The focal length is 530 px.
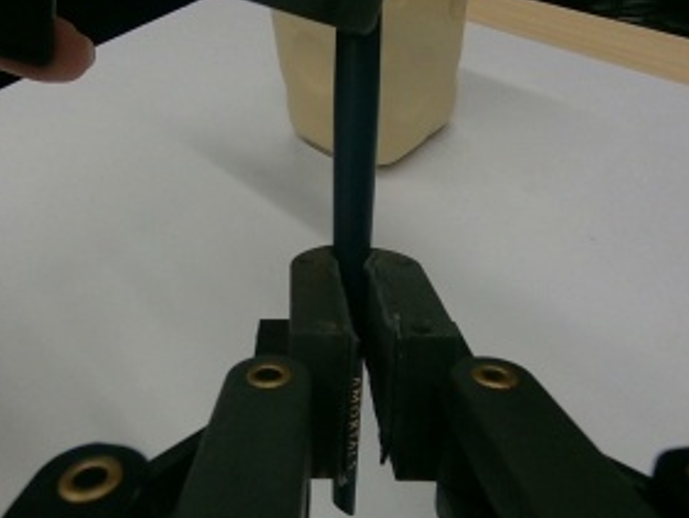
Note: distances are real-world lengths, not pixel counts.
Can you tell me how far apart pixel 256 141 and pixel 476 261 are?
165 mm

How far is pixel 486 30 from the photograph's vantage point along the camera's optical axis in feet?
1.365

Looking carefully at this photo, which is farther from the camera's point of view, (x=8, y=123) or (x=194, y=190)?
(x=8, y=123)

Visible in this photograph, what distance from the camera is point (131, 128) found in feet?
1.196

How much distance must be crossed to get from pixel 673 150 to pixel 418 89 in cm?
14.4

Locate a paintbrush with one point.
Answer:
(351, 150)

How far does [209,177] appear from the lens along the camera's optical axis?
1.047ft

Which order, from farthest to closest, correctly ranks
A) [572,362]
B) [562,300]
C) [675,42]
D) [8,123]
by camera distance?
[675,42], [8,123], [562,300], [572,362]

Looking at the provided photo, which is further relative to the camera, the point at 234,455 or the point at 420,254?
the point at 420,254

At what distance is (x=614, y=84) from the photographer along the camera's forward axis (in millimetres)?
351

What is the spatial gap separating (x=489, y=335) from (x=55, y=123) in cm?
33.7

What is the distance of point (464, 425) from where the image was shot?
0.066 metres

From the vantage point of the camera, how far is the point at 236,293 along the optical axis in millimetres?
256

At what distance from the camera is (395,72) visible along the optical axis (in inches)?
10.50

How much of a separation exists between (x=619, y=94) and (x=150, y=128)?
0.306 metres

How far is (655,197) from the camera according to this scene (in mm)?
279

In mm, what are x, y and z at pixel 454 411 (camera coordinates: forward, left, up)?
(69, -14, -19)

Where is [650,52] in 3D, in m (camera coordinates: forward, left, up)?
(0.412, -0.227, 0.153)
